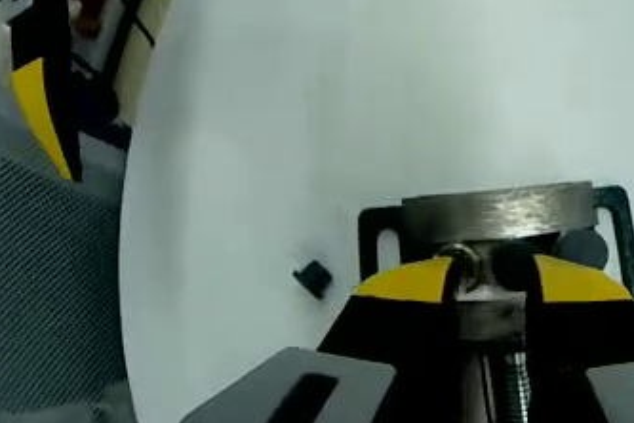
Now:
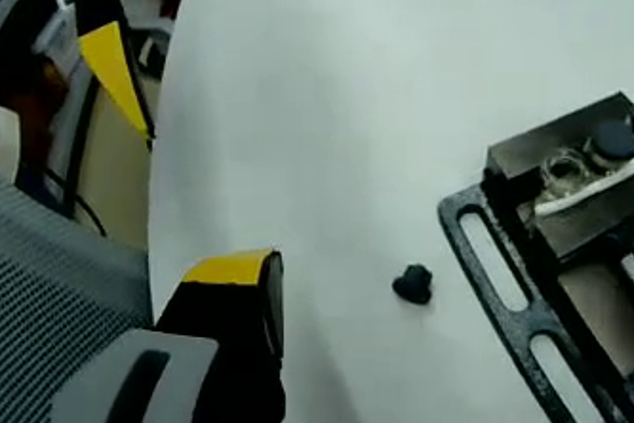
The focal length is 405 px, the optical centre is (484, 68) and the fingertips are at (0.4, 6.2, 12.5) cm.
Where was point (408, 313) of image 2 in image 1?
[301, 301]
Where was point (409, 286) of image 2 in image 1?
[307, 280]
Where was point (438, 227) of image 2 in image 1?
[356, 233]
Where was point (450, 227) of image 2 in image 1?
[365, 239]
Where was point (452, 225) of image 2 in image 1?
[367, 238]
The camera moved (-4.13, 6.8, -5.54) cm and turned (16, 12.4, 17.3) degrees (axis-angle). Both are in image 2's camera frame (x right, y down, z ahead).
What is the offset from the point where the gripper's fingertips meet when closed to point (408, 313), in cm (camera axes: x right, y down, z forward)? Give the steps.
In image 1: (301, 301)
Lens distortion: too large to triangulate
Estimated depth ≈ 16.1 cm
Right of the camera ≈ -3.5 cm
Down from the camera ≈ 11.4 cm
Offset = (right, down, depth) − fingertips = (-3.5, 11.4, 16.1) − (0.4, 6.2, 12.5) = (-3.9, 5.2, 3.6) cm
Between the fingers? no
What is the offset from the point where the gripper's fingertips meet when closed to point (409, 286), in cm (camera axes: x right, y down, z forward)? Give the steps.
In image 1: (307, 280)
Lens distortion: too large to triangulate
Estimated depth ≈ 16.1 cm
Right of the camera ≈ -3.4 cm
Down from the camera ≈ 9.8 cm
Offset = (right, down, depth) − fingertips = (-3.4, 9.8, 16.1) − (0.4, 6.2, 12.5) = (-3.8, 3.6, 3.6) cm
Between the fingers? no
